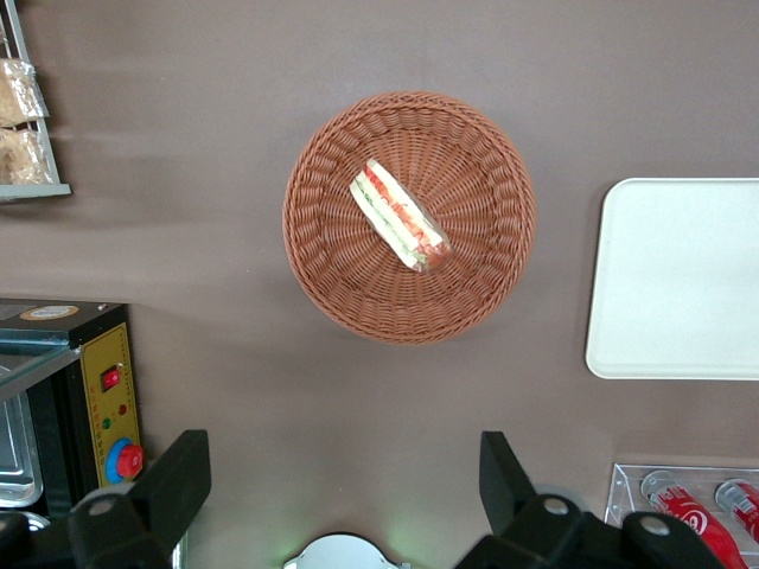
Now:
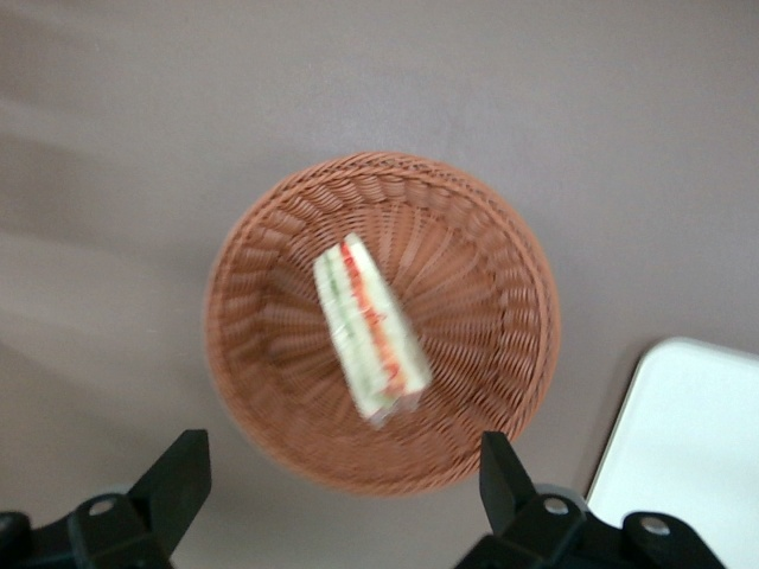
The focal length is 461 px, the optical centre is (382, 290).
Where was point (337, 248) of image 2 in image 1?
[362, 172]
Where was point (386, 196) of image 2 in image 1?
[387, 127]
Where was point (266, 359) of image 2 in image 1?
[333, 267]
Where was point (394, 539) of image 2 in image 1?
[456, 380]
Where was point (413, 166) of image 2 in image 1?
[400, 99]
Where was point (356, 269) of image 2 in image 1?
[379, 181]
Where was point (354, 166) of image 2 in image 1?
[360, 110]
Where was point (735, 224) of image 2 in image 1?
[651, 78]
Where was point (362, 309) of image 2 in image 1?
[390, 204]
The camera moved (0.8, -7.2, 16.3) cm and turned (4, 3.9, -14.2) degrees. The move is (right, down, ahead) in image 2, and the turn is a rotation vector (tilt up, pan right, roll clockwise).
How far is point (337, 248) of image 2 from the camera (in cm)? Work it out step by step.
In image 1: (362, 172)
Lens distortion: small
Without the rotation = (362, 172) rotated by (-4, -3.9, 14.2) degrees = (357, 200)
Parallax in y = 200 − 248 = -48 px
Pixels from centre = 200 − 290 = -90 px
Depth = (focal length × move down − pixels from centre × move ahead) ÷ parallax = (461 × (-7.2) − (-90) × 16.3) ÷ (-48) = (-3319.2 − (-1467)) ÷ (-48) = -1852.2 ÷ (-48) = 38.6 cm
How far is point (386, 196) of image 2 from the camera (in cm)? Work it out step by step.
In image 1: (387, 127)
Lens distortion: small
Without the rotation = (387, 127) rotated by (-4, -3.9, 14.2) degrees = (391, 164)
Parallax in y = 164 − 196 = -32 px
Pixels from centre = 164 − 290 = -126 px
Depth = (focal length × move down − pixels from centre × move ahead) ÷ parallax = (461 × (-7.2) − (-126) × 16.3) ÷ (-32) = (-3319.2 − (-2053.8)) ÷ (-32) = -1265.4 ÷ (-32) = 39.5 cm
